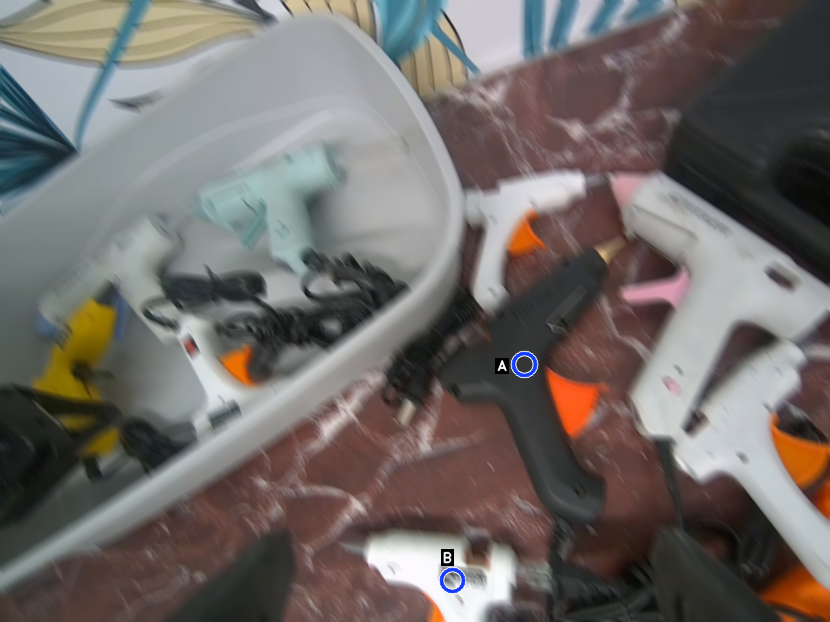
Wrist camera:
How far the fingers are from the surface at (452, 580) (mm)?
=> 187 mm
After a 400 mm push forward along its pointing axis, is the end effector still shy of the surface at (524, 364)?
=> no
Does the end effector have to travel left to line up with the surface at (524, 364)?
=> no
